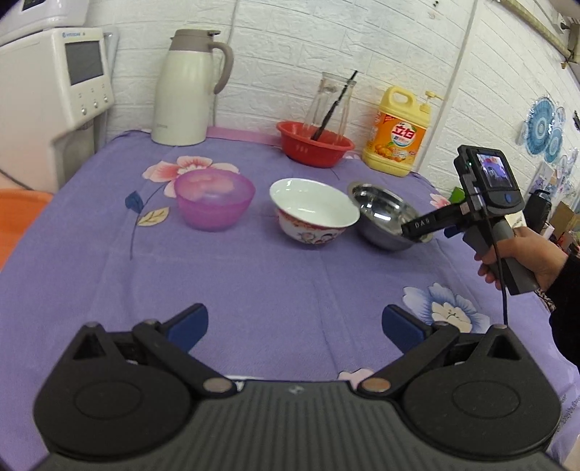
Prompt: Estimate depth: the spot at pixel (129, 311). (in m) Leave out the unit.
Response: 0.195

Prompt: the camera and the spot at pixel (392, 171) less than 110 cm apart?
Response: Yep.

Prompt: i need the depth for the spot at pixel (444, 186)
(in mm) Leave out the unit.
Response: 920

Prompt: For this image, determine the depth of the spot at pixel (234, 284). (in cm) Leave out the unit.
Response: 25.8

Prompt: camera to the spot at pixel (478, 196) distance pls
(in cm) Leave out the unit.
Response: 25.0

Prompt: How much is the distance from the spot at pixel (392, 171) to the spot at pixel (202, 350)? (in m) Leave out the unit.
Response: 0.662

